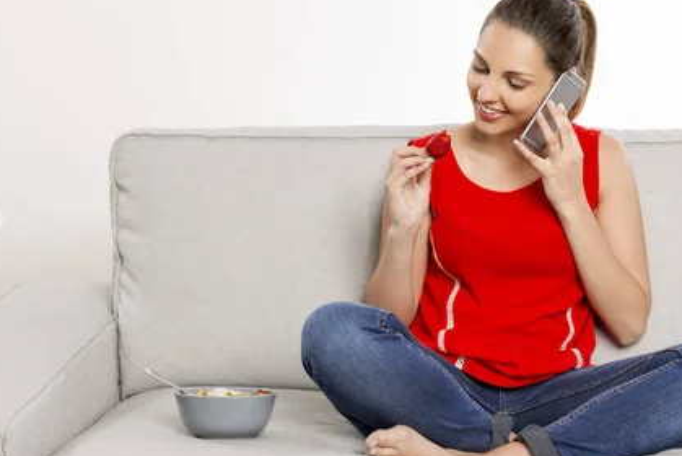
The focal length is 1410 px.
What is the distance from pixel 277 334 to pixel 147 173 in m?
0.37

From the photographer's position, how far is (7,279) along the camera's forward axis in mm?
4483

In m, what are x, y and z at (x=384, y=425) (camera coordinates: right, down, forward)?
(0.07, 0.30, 2.12)

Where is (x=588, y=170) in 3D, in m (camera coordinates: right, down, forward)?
(0.41, -0.09, 2.31)

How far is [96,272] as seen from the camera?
438 cm

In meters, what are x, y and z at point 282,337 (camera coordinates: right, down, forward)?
(-0.10, 0.19, 2.42)

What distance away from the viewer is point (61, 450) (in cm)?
207

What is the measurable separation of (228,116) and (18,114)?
0.67 meters

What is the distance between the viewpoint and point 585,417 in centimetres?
202

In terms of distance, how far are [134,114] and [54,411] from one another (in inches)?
92.3

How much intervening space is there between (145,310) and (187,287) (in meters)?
0.09

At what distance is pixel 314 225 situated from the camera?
96.5 inches

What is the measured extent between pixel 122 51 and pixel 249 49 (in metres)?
0.39

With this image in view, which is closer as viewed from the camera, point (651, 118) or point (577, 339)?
point (577, 339)

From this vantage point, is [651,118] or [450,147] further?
[651,118]

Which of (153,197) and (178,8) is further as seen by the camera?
(178,8)

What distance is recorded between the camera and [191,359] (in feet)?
7.99

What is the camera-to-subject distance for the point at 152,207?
2.49m

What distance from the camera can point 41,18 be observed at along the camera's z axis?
172 inches

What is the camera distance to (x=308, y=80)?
430 cm

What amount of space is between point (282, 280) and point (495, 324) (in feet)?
1.31
